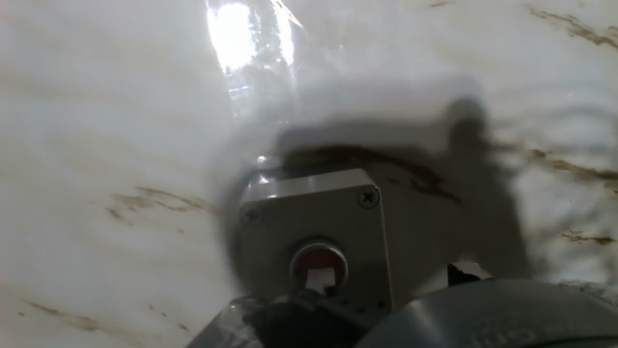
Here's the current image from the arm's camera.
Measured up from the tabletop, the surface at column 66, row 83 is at 0.0 centimeters.
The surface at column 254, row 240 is 8.4 centimeters above the tabletop.
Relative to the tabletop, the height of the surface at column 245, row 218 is 8.3 centimeters.
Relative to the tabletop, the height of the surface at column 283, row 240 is 8.4 centimeters.
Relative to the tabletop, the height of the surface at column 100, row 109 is 0.0 centimeters.
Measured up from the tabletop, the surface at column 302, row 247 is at 8.9 centimeters.
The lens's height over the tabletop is 29.3 centimeters.
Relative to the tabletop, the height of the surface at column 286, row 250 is 8.4 centimeters.
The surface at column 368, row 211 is 8.3 centimeters above the tabletop.
